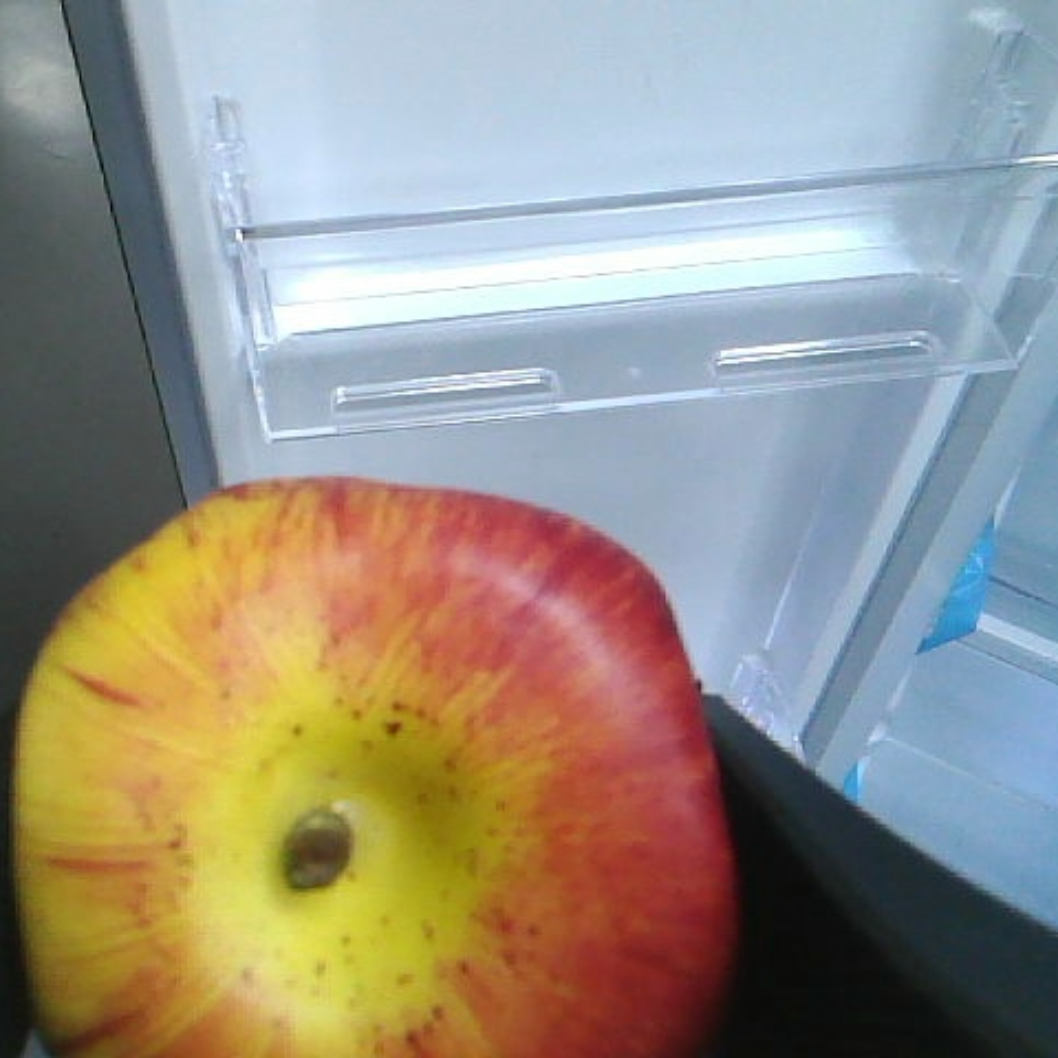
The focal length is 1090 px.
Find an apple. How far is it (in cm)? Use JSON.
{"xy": [369, 776], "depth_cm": 8.9}
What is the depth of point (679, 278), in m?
0.425
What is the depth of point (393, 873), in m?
0.087
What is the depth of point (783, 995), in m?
0.087
